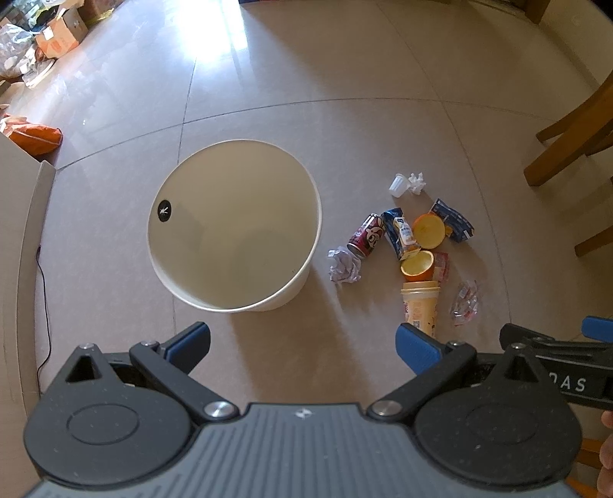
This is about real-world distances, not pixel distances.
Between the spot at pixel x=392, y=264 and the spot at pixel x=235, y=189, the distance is 35.0 cm.
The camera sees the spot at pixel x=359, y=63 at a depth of 75.0 cm.
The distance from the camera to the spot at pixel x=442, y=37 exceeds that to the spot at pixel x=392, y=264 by 21.5 cm.
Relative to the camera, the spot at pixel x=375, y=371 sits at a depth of 54.2 cm.
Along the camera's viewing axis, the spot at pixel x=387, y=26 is 81.8 cm out.
